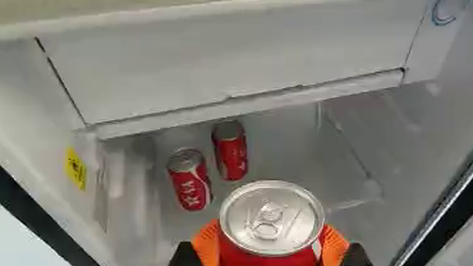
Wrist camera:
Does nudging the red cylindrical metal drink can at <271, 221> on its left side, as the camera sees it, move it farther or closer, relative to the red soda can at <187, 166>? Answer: farther
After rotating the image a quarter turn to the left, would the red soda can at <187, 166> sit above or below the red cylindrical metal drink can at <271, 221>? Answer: below
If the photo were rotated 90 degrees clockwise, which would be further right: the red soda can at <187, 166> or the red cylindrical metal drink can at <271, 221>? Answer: the red soda can
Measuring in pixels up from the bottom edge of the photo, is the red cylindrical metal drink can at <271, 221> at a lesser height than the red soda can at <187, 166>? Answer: yes
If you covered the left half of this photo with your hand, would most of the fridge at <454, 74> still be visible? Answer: yes
